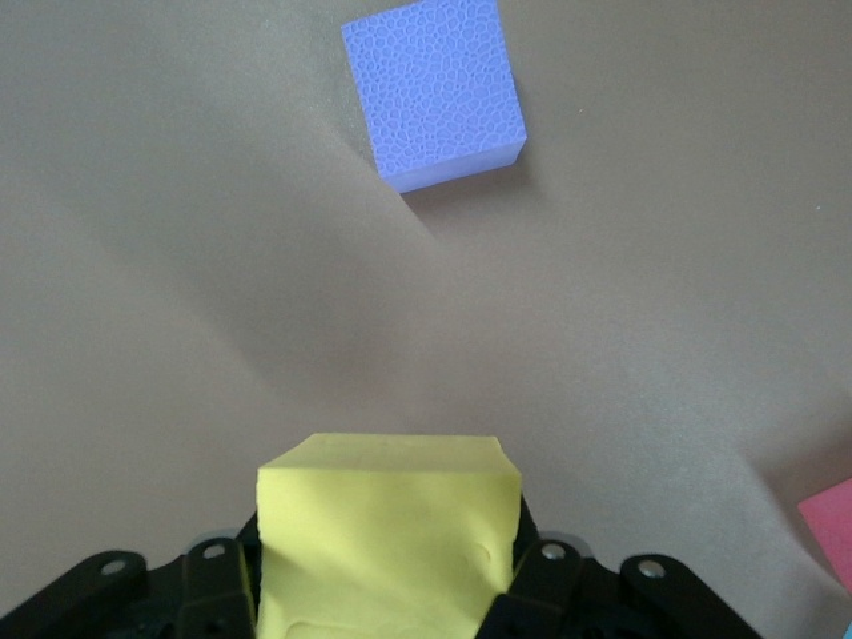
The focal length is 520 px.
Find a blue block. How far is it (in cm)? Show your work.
Location: (427, 59)
Edge pixels: (363, 109), (510, 70)
Size in the image = √((510 − 363)² + (109 − 70)²) = 152 px
True size ≈ 6.0 cm
Depth = focal length × true size ÷ size in the image = 520 × 6.0 ÷ 152 = 20.5 cm
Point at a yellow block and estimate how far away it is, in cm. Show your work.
Location: (389, 531)
Edge pixels: (260, 536), (514, 536)
Size in the image = 514 − 260 = 254 px
True size ≈ 6.1 cm
Depth = focal length × true size ÷ size in the image = 520 × 6.1 ÷ 254 = 12.5 cm
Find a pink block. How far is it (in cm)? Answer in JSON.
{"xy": [827, 511], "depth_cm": 28.2}
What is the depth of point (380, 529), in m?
0.118
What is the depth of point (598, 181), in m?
0.263
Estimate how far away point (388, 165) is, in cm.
21.0
